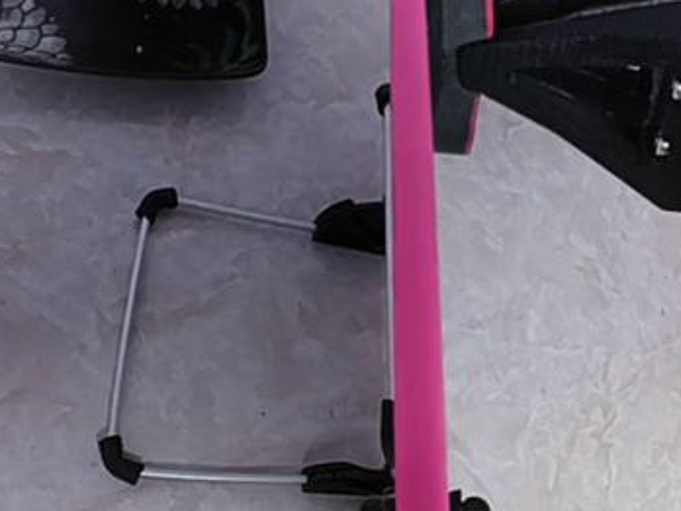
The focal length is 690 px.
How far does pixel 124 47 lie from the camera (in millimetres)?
399

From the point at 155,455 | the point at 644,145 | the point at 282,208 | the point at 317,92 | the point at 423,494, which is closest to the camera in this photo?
the point at 423,494

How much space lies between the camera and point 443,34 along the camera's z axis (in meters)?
0.18

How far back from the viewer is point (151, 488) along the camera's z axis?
31.2 centimetres

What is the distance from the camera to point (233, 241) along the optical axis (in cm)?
38.5

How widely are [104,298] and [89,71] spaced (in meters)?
0.13

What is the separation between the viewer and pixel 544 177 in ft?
1.64

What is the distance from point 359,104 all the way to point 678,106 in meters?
0.32

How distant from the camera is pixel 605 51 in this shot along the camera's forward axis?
0.528 feet

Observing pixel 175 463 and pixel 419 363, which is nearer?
pixel 419 363

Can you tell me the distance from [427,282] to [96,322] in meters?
0.28

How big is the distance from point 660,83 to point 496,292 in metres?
0.28

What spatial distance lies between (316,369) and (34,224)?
0.17m

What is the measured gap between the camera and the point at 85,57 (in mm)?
381

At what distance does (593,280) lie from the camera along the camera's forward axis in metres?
0.47

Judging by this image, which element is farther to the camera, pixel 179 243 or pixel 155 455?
pixel 179 243

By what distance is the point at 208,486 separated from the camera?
322 millimetres

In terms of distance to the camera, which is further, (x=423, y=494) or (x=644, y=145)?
(x=644, y=145)

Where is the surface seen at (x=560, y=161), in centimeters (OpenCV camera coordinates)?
(17.0, -7.1, 51.2)

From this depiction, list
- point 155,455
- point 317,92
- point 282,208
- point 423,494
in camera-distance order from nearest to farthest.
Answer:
point 423,494 < point 155,455 < point 282,208 < point 317,92

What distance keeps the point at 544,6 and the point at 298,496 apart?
0.846 ft

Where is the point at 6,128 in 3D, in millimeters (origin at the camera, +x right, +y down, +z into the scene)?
(-192, -68, 361)

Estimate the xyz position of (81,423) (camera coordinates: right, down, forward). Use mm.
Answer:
(-125, 82, 313)
